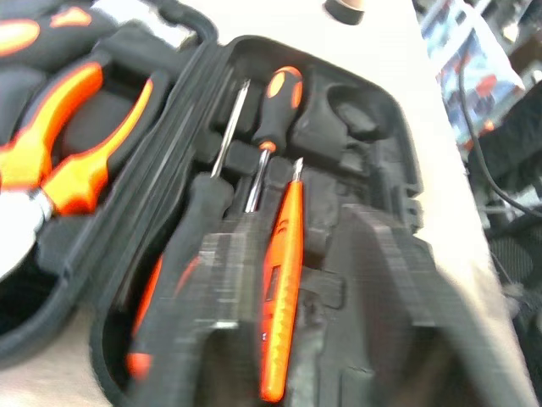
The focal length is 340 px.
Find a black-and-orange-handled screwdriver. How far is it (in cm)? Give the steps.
Pixel: (281, 102)
Endpoints: (254, 134), (285, 144)
Span in the image = sqrt((285 - 254)^2 + (144 - 134)^2) = 33 px
True span: about 2.0 cm
Depth = focal length * true span / span in the image = 340 * 2.0 / 33 = 20.6 cm
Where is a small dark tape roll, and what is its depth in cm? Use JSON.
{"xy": [351, 16], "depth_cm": 36.2}
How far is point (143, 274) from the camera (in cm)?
13.4
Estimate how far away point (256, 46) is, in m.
0.24
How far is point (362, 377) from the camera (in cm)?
15.0
